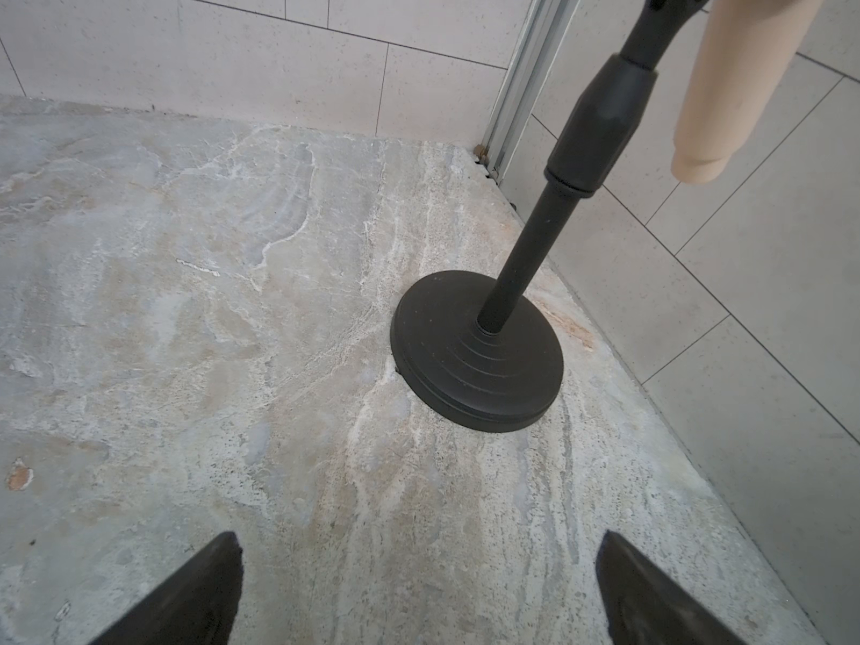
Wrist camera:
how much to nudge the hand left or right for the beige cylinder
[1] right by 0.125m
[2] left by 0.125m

1

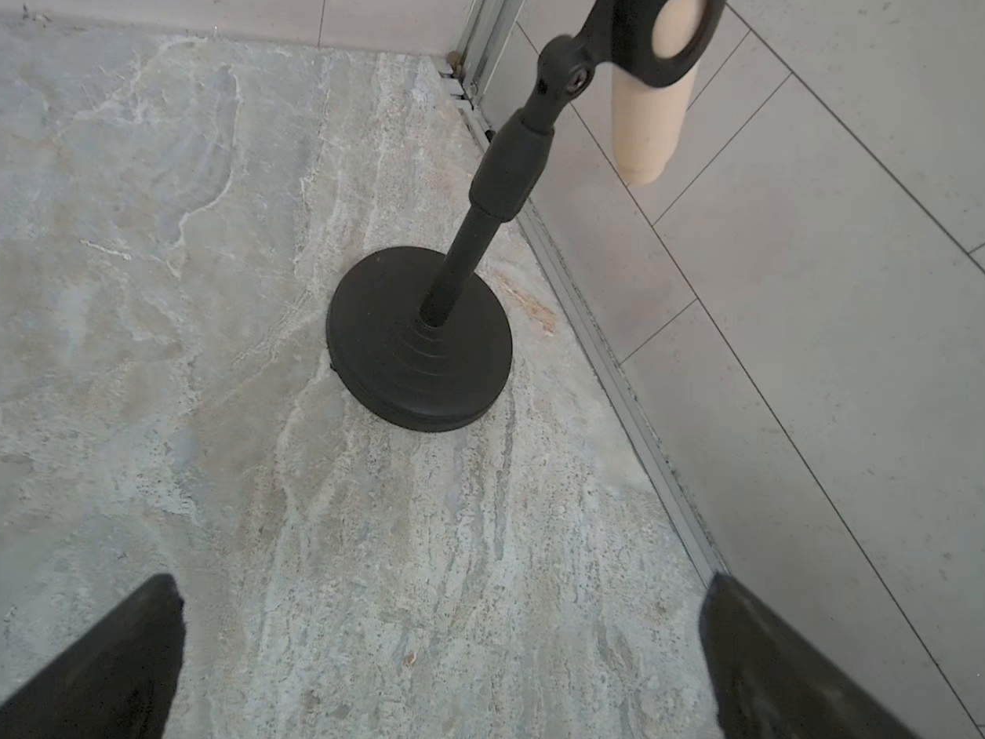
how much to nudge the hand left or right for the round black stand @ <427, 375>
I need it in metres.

Left by 0.005m

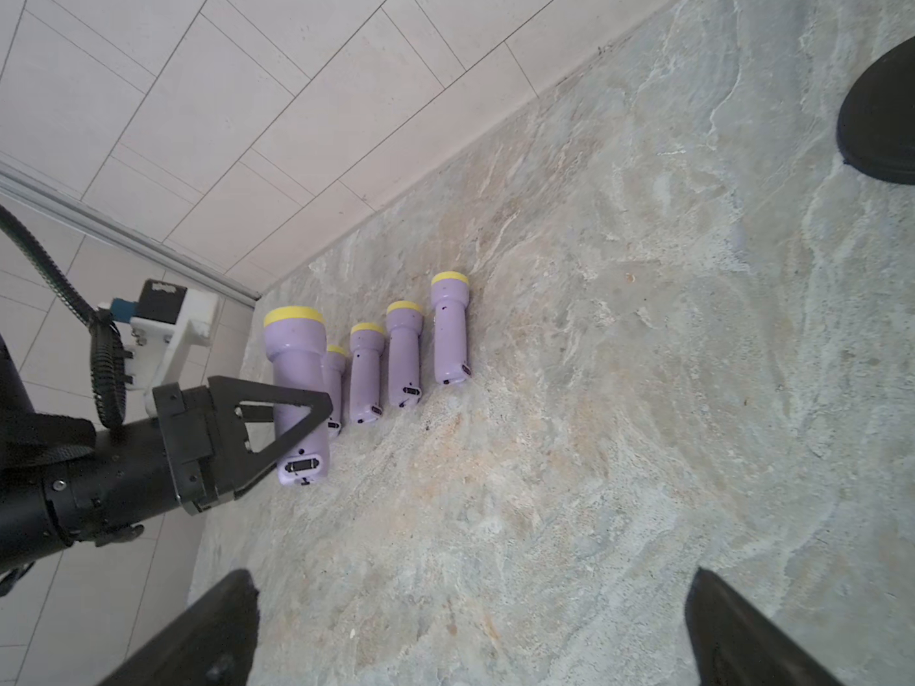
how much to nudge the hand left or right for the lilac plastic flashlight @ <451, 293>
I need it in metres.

Left by 0.019m

